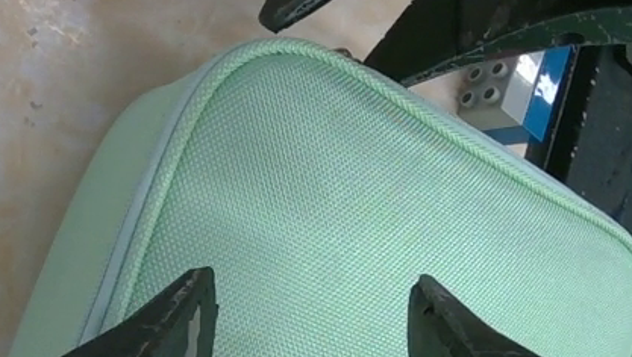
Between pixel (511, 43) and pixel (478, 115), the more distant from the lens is pixel (478, 115).
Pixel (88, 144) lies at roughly 26 centimeters from the camera.
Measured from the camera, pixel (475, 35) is 22 centimeters away.
